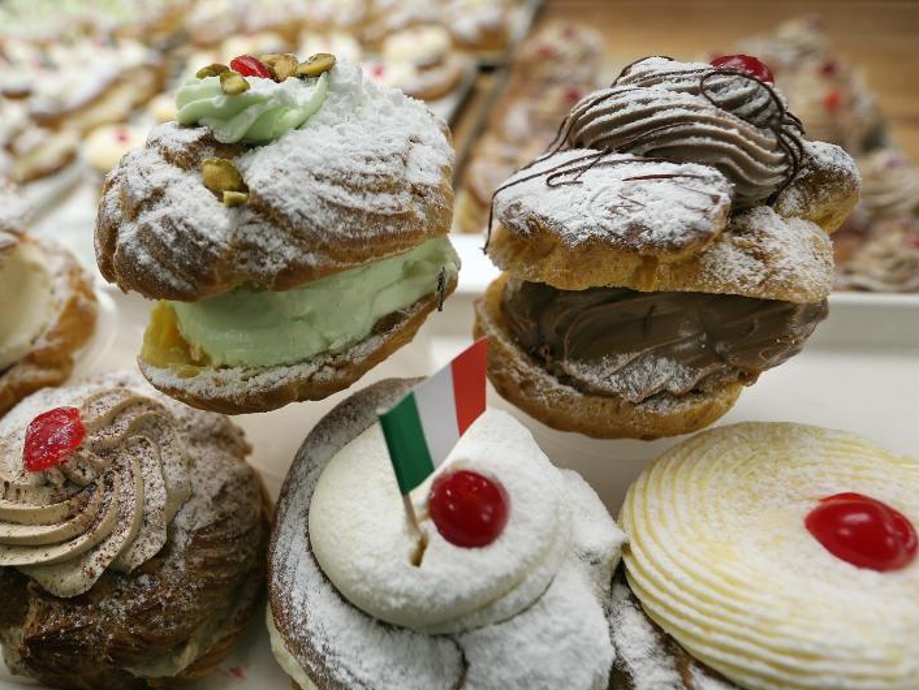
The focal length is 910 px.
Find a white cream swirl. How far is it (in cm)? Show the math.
Location: (441, 566)
Opposite edges: (311, 543), (572, 525)
Size in the image = √((572 − 311)² + (543 − 525)²) = 262 px
Physical size ≈ 5.8 cm
Distance from the camera = focal length × physical size ÷ size in the image = 910 × 5.8 ÷ 262 = 20.1 cm
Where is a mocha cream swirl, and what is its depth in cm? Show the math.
Location: (691, 125)
Opposite edges: (579, 102), (795, 146)
Size in the image = √((795 − 579)² + (146 − 102)²) = 220 px
Physical size ≈ 5.5 cm
Distance from the camera = focal length × physical size ÷ size in the image = 910 × 5.5 ÷ 220 = 22.8 cm
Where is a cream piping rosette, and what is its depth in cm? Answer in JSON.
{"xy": [80, 492], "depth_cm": 23.6}
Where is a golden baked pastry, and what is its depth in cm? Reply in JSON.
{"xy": [443, 595], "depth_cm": 19.4}
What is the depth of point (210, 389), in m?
0.234
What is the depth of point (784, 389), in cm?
28.7
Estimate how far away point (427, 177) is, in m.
0.222
